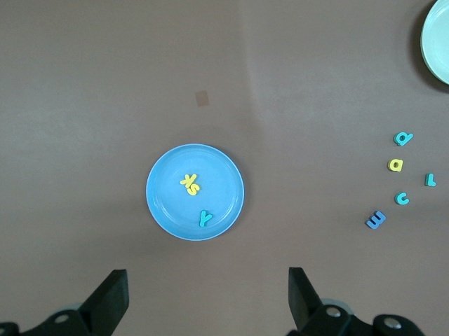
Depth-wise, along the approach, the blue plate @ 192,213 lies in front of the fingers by 15.7 inches.
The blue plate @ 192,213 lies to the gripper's left.
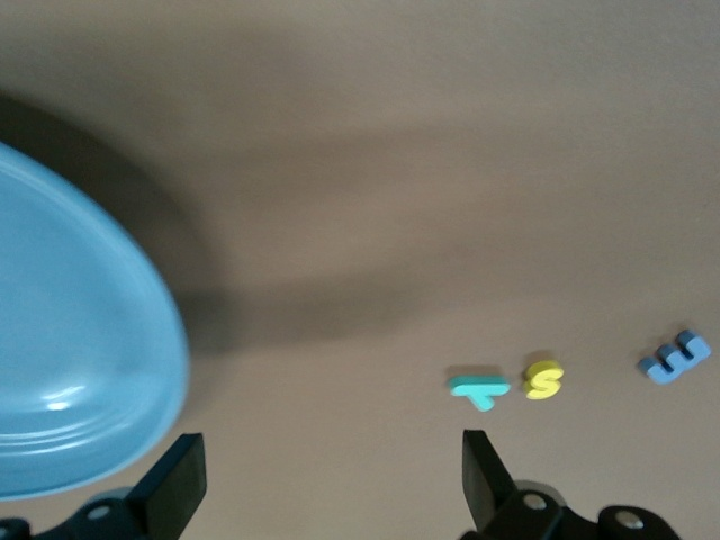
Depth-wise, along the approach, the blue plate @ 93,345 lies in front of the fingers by 1.6 inches.
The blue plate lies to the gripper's left.
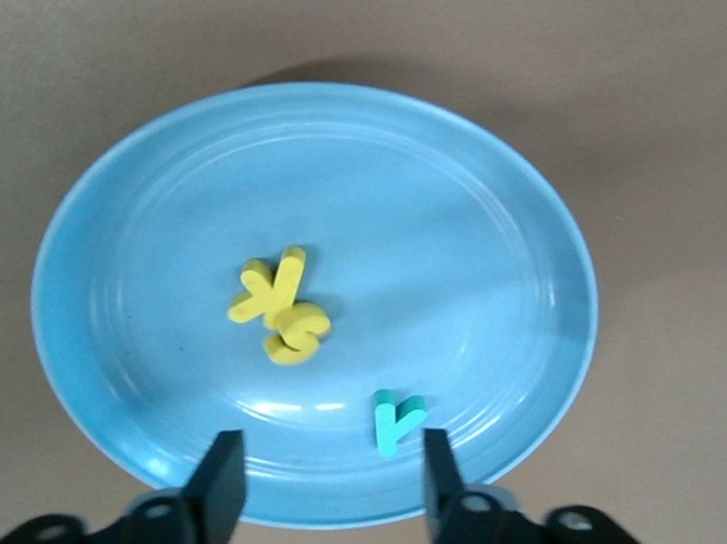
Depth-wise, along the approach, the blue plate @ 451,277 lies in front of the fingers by 1.6 inches.
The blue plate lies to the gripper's right.
